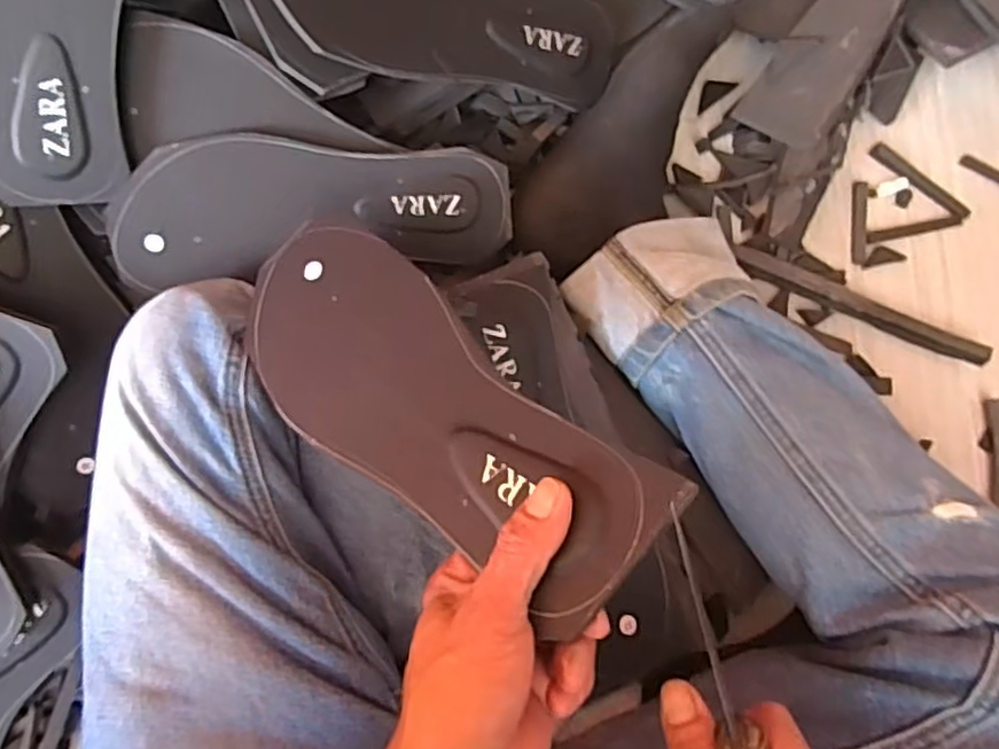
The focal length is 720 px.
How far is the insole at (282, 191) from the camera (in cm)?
47.1
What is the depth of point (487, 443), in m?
0.339
